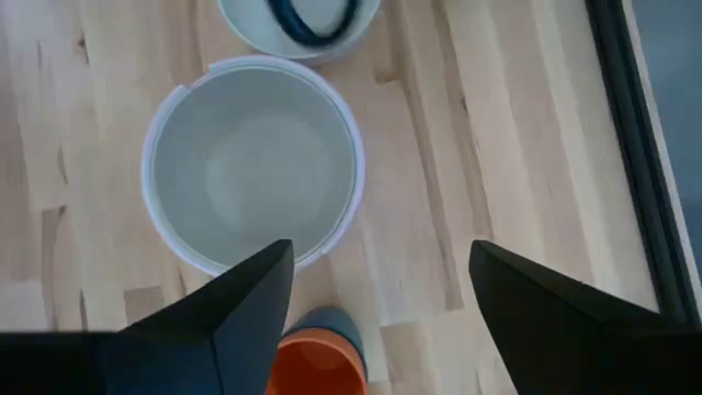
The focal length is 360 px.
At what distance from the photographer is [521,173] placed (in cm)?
36.5

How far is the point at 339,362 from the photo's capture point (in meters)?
0.337

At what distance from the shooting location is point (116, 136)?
389mm

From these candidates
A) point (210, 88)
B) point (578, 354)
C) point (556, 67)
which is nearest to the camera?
point (578, 354)

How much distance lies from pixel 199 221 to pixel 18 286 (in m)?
0.245

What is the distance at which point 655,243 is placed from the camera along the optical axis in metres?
0.346

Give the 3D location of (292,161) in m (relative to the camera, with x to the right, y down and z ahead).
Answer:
(-0.060, -0.038, 0.373)

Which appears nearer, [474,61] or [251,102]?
[251,102]

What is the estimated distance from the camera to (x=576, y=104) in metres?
0.366

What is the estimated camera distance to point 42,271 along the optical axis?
15.18 inches

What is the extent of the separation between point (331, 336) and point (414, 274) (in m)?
0.142

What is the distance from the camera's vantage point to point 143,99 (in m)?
0.389

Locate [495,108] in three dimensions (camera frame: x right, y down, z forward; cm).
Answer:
(15.2, -9.5, 37.0)

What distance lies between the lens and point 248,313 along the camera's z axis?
6.9 cm

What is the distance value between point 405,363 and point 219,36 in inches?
15.76

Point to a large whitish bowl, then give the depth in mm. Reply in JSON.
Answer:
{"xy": [255, 165], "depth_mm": 376}

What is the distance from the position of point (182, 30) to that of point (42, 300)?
0.333 metres

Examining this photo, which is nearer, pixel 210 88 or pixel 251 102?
pixel 210 88
